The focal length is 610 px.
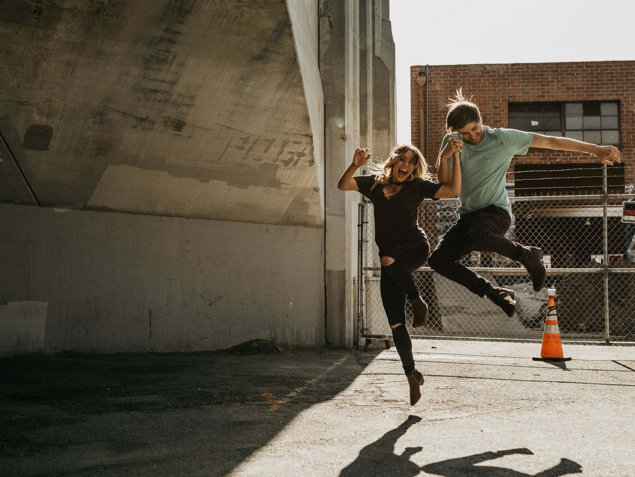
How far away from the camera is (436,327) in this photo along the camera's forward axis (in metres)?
12.4

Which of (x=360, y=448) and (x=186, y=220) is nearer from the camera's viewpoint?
(x=360, y=448)

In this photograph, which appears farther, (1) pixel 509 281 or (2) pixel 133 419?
(1) pixel 509 281

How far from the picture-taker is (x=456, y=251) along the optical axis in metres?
4.92

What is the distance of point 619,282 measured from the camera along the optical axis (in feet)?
48.3

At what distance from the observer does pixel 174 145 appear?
7108mm

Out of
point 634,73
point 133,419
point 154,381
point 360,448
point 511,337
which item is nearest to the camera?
point 360,448

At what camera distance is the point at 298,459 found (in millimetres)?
3089

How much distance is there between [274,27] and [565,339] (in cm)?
641

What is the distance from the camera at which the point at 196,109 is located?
6796 mm

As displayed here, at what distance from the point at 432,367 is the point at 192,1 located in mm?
4648

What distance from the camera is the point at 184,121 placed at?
6.88 metres

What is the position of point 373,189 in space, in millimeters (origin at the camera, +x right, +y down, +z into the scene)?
(439, -387, 4804)

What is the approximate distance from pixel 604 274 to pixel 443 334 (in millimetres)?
3676

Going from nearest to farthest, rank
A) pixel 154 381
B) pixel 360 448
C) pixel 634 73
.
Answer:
pixel 360 448 < pixel 154 381 < pixel 634 73

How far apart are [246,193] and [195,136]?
1.25 metres

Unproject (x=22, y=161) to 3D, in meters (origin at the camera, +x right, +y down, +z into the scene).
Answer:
(-3.23, -0.84, 6.60)

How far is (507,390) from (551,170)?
18601 millimetres

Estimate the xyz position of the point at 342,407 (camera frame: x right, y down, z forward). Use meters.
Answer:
(0.19, 1.27, 4.58)

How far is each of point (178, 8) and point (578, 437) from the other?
15.9ft

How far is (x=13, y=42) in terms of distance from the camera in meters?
5.53

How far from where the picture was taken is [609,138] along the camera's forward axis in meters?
23.9

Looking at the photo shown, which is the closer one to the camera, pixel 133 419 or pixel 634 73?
pixel 133 419
